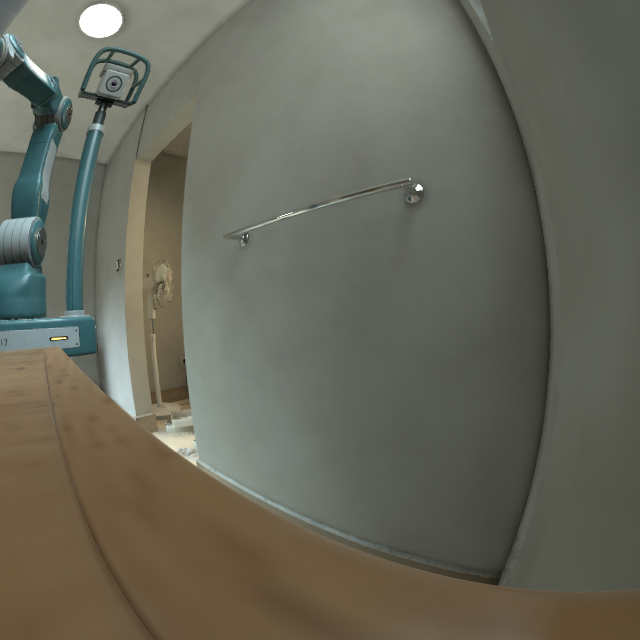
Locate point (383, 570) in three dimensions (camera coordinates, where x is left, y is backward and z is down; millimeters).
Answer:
(-5, -17, 20)

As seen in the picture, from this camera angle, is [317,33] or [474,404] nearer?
[474,404]

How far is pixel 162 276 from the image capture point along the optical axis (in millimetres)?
2259

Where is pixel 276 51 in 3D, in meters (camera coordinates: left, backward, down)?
(0.171, -0.840, -1.055)

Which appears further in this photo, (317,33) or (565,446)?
(317,33)

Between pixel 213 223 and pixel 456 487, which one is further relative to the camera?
pixel 213 223

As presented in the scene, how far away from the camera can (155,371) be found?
7.480 ft

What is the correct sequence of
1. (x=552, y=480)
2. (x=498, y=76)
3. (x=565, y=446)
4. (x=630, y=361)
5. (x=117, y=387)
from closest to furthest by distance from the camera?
(x=630, y=361)
(x=565, y=446)
(x=552, y=480)
(x=498, y=76)
(x=117, y=387)

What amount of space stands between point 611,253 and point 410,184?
470 mm

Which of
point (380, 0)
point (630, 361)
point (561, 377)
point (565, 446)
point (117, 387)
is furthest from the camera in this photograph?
point (117, 387)

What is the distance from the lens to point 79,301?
1.927 ft

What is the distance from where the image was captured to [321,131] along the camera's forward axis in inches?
29.05

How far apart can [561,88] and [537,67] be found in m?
0.074

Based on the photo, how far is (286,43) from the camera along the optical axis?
0.807 meters

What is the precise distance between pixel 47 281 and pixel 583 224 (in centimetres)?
342.7

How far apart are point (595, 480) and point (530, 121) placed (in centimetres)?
45.0

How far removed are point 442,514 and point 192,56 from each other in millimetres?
2568

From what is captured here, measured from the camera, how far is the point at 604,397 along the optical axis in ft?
0.446

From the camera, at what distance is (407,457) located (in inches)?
25.05

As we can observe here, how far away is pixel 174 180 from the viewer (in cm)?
267.7

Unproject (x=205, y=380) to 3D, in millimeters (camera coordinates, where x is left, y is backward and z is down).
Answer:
(461, -1135, 244)

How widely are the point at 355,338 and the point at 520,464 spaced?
48.0cm

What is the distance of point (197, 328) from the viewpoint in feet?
3.771
